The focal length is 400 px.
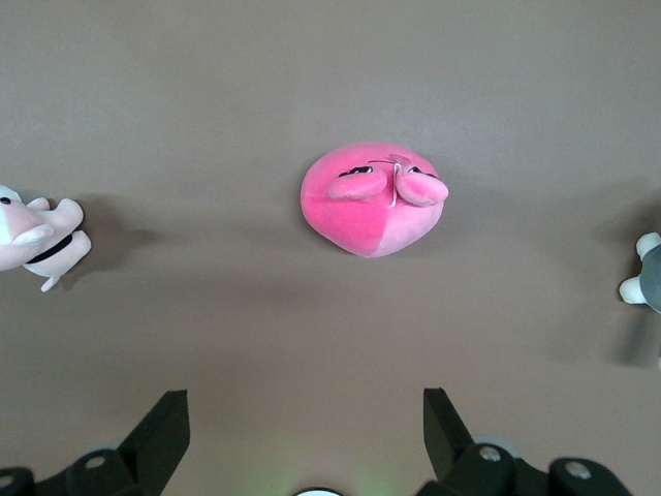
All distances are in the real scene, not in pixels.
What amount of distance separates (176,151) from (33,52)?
25.2cm

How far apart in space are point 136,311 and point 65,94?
35.2 cm

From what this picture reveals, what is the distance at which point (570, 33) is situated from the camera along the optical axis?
0.55m

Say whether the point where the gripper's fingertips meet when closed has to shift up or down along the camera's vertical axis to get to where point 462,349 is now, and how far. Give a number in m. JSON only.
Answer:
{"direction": "down", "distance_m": 0.103}

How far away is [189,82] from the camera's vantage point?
1.929ft

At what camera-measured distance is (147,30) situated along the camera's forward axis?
577mm

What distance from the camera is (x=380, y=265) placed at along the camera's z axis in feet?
2.06

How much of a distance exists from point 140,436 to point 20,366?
763mm

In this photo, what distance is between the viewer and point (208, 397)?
2.238ft

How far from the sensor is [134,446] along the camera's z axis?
11.4 centimetres

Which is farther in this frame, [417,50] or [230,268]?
[230,268]

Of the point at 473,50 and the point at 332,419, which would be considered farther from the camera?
the point at 332,419

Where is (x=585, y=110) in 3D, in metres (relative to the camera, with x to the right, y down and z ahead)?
(0.363, -0.201, 0.571)

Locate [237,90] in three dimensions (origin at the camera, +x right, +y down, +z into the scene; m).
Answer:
(-0.141, -0.235, 0.587)

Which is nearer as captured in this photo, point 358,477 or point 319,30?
point 319,30

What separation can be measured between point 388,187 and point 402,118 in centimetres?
18.9

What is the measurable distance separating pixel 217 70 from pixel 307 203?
0.25 metres

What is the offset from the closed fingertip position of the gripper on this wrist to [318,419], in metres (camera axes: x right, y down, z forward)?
(-0.014, 0.230, 0.517)

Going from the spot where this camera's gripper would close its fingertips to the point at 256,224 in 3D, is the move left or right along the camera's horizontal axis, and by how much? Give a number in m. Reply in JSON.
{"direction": "left", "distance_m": 0.108}

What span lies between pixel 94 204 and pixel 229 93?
0.28 meters

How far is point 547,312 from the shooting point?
2.062 ft

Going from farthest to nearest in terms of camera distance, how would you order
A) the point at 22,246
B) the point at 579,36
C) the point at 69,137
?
the point at 69,137 → the point at 579,36 → the point at 22,246

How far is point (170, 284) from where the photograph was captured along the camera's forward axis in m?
0.65

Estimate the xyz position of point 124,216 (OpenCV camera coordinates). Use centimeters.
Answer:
(-33.0, -5.2, 63.0)

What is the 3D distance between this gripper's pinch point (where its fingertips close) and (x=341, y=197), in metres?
0.29

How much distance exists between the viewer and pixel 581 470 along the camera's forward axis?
9.3 centimetres

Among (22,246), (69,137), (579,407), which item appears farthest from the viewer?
(579,407)
